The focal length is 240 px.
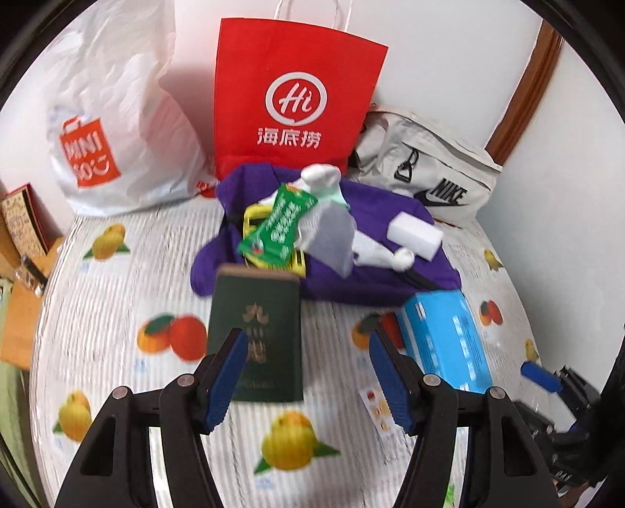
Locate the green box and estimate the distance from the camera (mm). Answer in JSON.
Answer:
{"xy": [256, 332], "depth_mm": 184}

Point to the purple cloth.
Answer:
(394,281)

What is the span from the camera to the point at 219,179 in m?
0.364

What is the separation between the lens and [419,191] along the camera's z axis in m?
0.392

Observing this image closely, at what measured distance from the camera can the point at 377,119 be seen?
0.345 m

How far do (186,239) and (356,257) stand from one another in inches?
9.06

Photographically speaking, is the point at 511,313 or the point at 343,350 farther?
the point at 511,313

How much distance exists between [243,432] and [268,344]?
0.101 metres

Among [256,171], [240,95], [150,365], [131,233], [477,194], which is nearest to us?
[150,365]

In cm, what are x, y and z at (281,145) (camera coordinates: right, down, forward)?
(-4.1, -19.2, 33.1)

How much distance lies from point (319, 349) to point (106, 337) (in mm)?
248

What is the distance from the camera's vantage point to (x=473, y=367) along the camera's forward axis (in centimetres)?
20.9

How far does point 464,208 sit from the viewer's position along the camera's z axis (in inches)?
16.46

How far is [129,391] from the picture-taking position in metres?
0.061

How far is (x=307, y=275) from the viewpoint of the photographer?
27.1cm

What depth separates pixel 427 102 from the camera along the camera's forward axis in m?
0.390

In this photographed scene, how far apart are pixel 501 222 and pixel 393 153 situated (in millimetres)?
474

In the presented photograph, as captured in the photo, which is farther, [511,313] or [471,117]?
[471,117]

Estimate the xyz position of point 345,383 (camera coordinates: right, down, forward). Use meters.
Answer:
(0.040, 0.121, 0.236)
